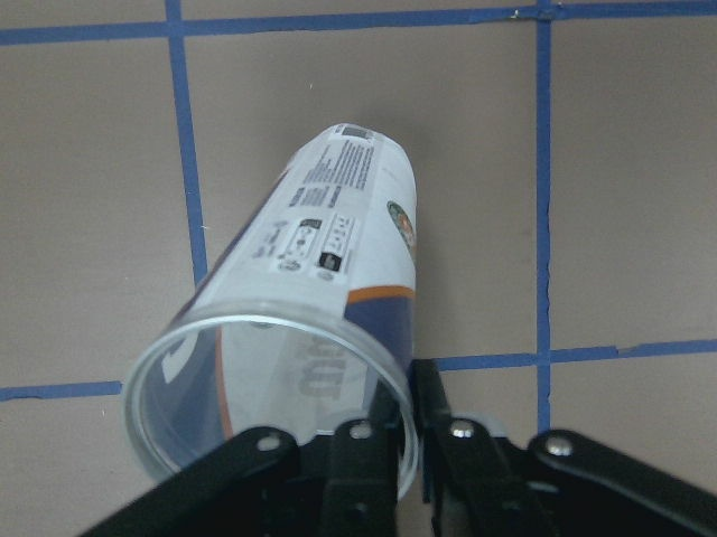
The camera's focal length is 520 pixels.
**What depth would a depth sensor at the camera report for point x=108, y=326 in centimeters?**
34.9

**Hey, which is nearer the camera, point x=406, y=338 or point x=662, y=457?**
point x=406, y=338

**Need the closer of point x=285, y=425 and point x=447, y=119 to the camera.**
point x=285, y=425

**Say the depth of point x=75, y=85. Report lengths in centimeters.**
33.1

